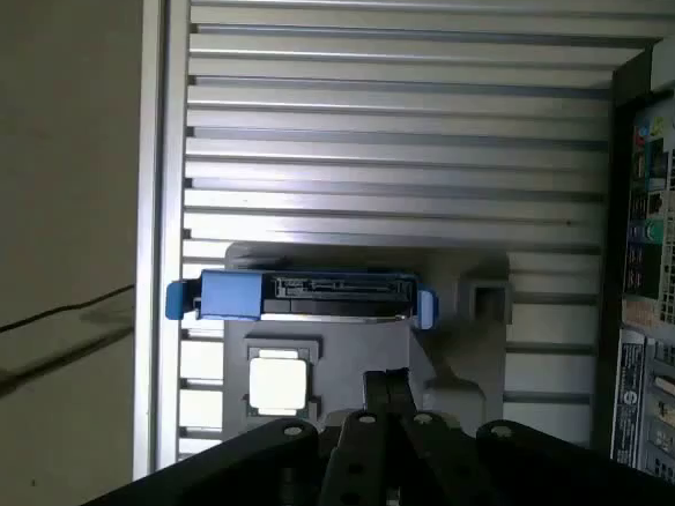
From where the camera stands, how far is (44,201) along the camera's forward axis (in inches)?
47.87

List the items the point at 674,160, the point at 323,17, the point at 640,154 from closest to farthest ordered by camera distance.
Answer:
1. the point at 674,160
2. the point at 640,154
3. the point at 323,17

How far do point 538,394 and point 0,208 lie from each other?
1.385 m

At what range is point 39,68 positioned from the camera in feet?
3.977

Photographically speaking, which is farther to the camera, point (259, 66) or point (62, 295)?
point (62, 295)

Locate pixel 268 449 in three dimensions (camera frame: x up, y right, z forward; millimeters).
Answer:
(-39, -14, 92)

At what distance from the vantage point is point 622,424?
318mm

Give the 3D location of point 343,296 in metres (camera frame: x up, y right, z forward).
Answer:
(-0.019, 0.003, 0.200)

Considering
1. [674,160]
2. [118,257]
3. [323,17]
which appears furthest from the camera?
[118,257]

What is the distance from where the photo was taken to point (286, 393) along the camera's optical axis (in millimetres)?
340

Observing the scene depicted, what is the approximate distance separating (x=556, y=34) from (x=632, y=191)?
13.3 cm

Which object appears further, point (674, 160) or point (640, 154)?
point (640, 154)

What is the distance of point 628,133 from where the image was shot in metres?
0.320

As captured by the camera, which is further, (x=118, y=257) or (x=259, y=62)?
(x=118, y=257)

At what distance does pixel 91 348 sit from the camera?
121.8cm

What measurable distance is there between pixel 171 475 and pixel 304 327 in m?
0.266

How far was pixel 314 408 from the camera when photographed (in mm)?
344

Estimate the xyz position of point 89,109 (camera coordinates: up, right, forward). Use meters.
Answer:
(0.377, -0.649, 1.204)

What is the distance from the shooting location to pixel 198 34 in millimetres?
358

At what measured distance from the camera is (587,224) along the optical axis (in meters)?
0.344

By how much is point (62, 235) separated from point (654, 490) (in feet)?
4.531

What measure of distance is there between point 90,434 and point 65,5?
3.736ft

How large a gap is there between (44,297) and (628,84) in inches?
53.43
